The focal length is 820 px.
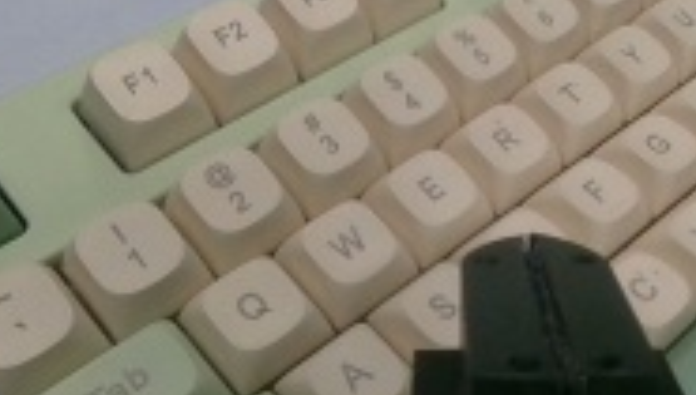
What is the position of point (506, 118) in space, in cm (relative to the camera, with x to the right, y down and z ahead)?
(3.0, -1.5, 15.4)

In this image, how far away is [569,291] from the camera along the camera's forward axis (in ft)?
0.272

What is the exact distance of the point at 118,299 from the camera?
5.02 inches

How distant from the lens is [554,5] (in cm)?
17.0

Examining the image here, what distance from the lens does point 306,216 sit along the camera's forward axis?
146 millimetres

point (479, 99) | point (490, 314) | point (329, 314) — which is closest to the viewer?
point (490, 314)

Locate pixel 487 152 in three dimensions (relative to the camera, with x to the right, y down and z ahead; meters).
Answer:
(0.026, -0.008, 0.149)

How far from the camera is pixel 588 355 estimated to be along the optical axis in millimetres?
73

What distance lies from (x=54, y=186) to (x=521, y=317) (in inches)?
3.75

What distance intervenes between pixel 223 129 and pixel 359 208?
3.1cm

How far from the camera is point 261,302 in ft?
0.426

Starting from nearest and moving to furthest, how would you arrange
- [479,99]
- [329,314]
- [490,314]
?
[490,314] → [329,314] → [479,99]

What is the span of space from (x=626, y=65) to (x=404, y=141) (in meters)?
0.052

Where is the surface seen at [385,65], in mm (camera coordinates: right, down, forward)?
(8, -25, 157)

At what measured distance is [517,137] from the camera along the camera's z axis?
0.153m

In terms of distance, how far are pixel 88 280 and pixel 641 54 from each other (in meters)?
0.116

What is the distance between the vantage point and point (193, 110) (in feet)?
0.495

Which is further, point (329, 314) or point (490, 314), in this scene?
point (329, 314)

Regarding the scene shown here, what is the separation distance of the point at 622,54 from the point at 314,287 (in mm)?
83

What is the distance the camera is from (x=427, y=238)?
14.0 cm

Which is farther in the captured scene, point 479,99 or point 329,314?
point 479,99

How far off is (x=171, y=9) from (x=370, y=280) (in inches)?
4.53
